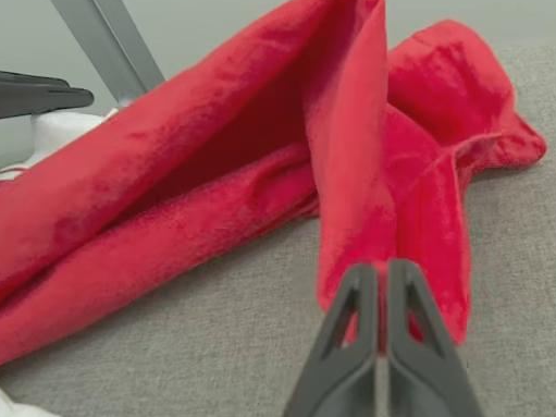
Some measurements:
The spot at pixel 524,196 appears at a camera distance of 202 mm.
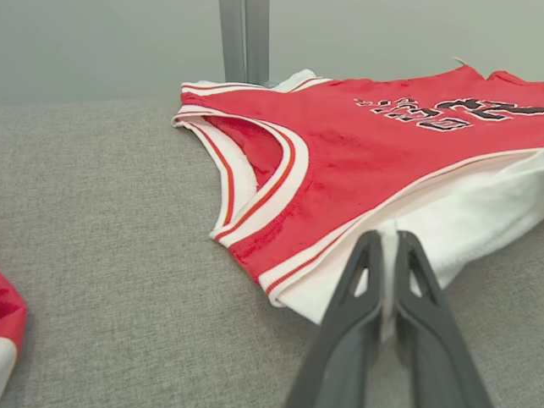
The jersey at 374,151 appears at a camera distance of 293 mm.
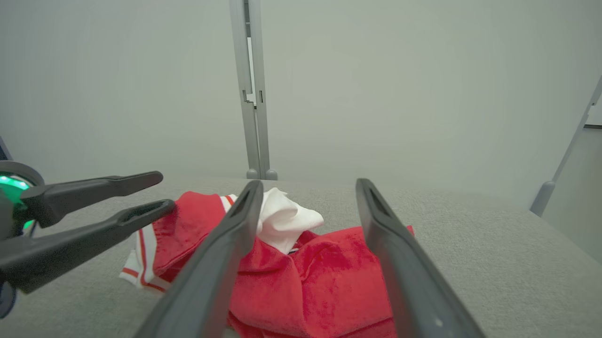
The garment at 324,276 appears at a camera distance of 200 mm.
